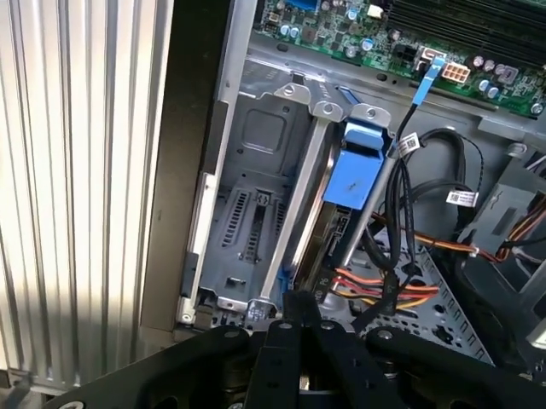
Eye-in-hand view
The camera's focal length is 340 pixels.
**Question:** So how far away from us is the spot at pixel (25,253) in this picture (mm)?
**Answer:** It's roughly 397 millimetres from the lens.

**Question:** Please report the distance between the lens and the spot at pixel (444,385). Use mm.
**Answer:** Its depth is about 88 millimetres.

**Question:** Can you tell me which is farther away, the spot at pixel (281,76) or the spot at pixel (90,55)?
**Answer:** The spot at pixel (90,55), by depth.

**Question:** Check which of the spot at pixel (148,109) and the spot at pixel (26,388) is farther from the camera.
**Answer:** the spot at pixel (26,388)

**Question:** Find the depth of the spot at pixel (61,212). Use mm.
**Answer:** Close to 367 millimetres.

